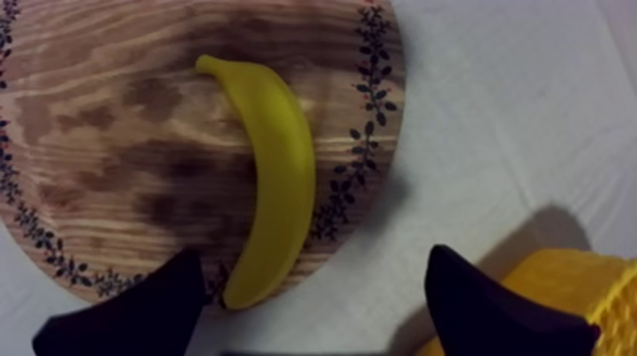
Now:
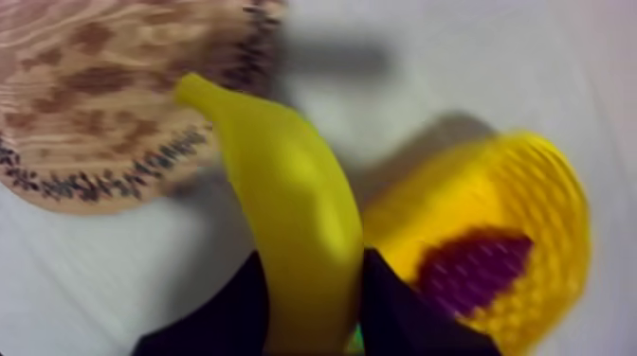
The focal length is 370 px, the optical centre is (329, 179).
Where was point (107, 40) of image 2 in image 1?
[176, 106]
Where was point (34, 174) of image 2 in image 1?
[84, 267]
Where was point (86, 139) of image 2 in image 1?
[153, 232]
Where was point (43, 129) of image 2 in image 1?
[92, 211]
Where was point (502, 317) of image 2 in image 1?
out of view
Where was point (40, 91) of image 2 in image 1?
[85, 161]
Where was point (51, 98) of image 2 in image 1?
[102, 173]
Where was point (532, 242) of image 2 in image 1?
[598, 327]
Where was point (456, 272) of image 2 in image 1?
out of view
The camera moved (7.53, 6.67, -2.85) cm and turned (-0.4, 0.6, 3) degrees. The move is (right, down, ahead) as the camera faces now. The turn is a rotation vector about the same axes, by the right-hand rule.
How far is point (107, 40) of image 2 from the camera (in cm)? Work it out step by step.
Match in image 1: (176, 106)
Lens distortion: too large to triangulate
Estimated depth ≈ 23.0 cm
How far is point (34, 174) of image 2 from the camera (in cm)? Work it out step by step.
Match in image 1: (84, 267)
Lens distortion: too large to triangulate
Estimated depth ≈ 22.3 cm
